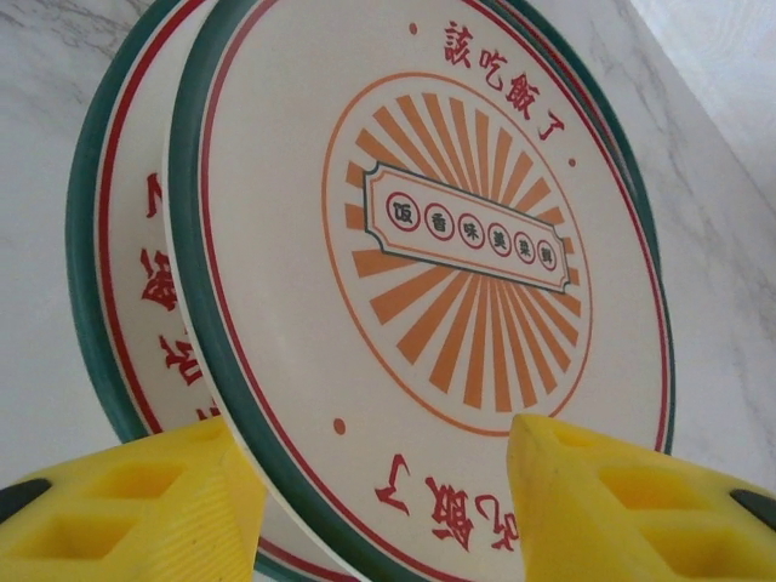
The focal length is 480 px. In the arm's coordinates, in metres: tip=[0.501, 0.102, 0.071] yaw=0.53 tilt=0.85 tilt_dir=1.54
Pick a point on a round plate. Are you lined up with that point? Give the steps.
Round plate: pixel (136, 375)
Spot straight below the gripper: (294, 414)
Offset right in the picture ~ -0.045 m
Offset up in the picture ~ 0.012 m
Picture right, in the arm's axes = (cos(yaw), sin(yaw)) = (cos(0.53), sin(0.53)) = (0.863, 0.506)
Picture up, in the arm's axes = (-sin(yaw), cos(yaw)) = (-0.506, 0.863)
Move = offset right * picture right + offset up * picture up = -0.045 * (0.863, 0.506) + 0.012 * (-0.506, 0.863) = (-0.045, -0.012) m
Target = tip + move = (0.501, 0.102) + (-0.045, -0.012) = (0.456, 0.090) m
Length of the move = sqrt((-0.045)**2 + (-0.012)**2) = 0.047 m
Lined up (within 0.02 m)? 0.047 >= 0.02, so no
